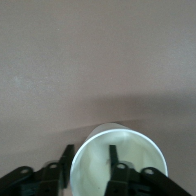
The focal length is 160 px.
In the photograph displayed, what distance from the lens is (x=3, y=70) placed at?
0.648 ft

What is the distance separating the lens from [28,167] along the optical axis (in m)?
0.117

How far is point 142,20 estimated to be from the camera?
200 millimetres

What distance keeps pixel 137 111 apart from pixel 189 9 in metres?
0.147

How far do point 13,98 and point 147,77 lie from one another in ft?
0.560

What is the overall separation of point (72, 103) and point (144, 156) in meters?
0.104

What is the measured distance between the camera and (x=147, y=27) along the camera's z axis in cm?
20.0

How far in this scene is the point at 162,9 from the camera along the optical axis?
0.200m

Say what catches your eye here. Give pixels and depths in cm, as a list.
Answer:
- cup [132, 151]: 18.1 cm

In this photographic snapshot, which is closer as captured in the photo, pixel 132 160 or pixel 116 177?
pixel 116 177

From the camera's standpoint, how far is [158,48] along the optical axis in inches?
7.90

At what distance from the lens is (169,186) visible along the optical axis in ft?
0.309

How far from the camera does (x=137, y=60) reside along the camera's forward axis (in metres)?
0.200

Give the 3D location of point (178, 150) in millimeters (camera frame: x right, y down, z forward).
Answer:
(105, 68, 204)

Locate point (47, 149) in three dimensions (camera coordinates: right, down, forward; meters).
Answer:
(-0.064, 0.065, 0.201)

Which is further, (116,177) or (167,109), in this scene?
(167,109)

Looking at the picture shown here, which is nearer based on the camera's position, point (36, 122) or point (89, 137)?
point (89, 137)

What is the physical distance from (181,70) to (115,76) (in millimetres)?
86
